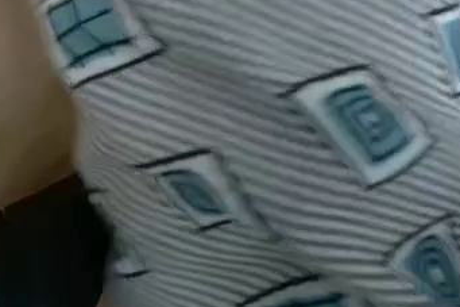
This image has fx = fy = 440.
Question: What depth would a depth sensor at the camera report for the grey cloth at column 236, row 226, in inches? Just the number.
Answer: 2.6

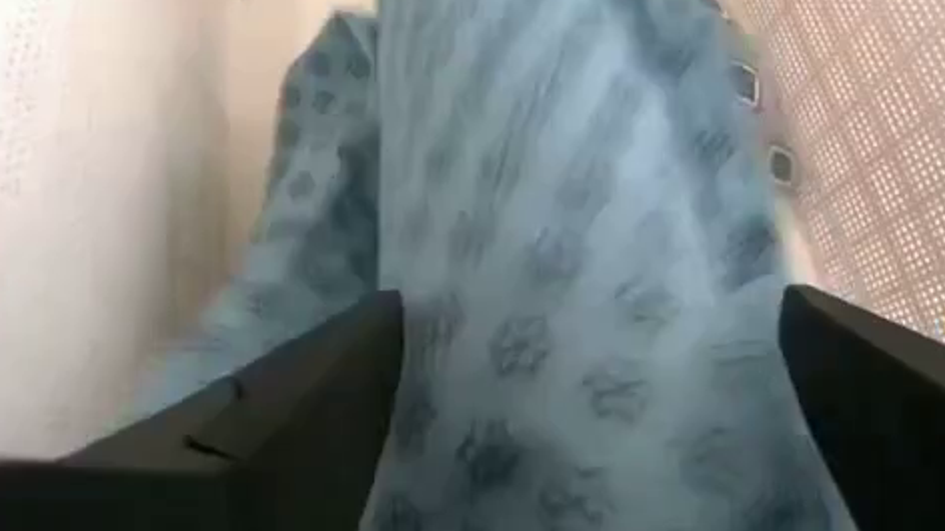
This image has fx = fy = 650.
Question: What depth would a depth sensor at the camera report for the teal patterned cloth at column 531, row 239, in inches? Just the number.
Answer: 4.2

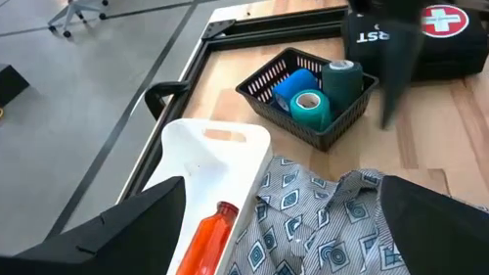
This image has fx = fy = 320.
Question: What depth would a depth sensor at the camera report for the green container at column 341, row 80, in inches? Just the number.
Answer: 14.8

